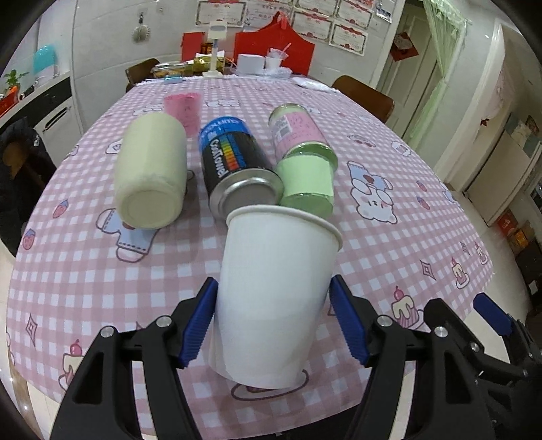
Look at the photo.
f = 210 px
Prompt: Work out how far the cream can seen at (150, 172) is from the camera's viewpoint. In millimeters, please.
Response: Roughly 132 millimeters from the viewpoint.

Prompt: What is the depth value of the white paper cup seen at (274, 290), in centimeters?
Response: Estimated at 9.0 centimeters.

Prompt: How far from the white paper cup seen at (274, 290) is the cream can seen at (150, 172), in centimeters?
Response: Somewhere around 12.1 centimeters.

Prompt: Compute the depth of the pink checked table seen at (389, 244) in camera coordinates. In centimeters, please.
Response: 21.8 centimeters or so.

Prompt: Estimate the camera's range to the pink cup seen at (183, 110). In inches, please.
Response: Its depth is about 9.6 inches.

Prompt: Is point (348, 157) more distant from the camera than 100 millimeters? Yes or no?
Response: Yes.

